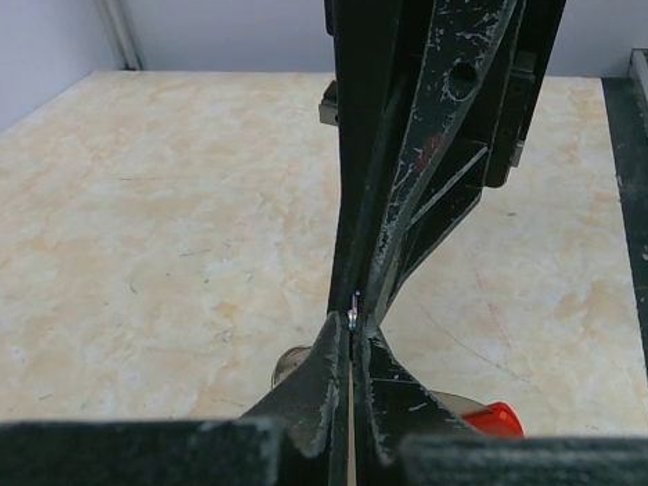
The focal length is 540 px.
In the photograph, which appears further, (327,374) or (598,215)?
(598,215)

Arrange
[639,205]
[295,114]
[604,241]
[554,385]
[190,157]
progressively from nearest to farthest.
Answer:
[554,385] → [604,241] → [639,205] → [190,157] → [295,114]

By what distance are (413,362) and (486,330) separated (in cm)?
5.4

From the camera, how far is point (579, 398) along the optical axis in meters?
0.298

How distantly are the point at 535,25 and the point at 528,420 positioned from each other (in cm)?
21.4

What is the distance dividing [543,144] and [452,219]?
1.220 ft

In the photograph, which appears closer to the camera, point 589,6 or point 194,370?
point 194,370

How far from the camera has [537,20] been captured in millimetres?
163

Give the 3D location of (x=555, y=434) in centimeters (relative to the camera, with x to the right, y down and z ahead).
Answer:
(12.6, 10.4, 28.3)

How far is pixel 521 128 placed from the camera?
179mm

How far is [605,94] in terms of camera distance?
0.606 m

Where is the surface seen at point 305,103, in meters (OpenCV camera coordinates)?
(-0.022, -0.166, 0.650)

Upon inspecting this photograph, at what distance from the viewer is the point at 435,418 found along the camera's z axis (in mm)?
79

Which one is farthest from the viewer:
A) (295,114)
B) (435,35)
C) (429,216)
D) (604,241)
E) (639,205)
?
(295,114)

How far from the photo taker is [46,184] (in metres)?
0.571

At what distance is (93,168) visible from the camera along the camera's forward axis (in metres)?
0.586

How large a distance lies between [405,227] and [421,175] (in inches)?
0.65

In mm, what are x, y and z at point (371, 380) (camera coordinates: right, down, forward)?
(9, 25, 97)

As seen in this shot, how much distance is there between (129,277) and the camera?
0.435 meters

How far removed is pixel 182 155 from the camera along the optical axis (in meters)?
0.585

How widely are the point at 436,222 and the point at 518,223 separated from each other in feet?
0.860

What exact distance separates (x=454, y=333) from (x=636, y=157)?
0.980ft

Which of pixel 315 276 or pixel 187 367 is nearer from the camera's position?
pixel 187 367
